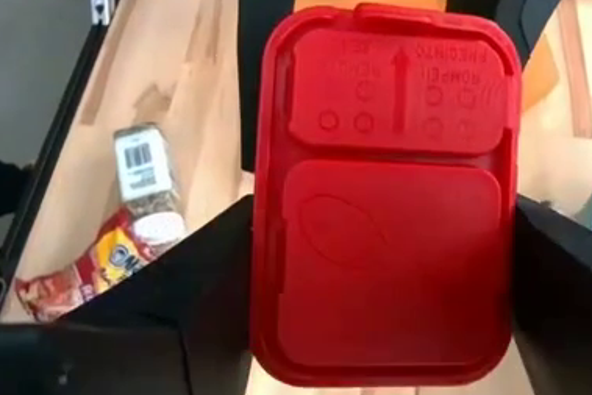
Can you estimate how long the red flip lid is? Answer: Around 64mm
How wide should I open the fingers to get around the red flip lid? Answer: Around 45mm
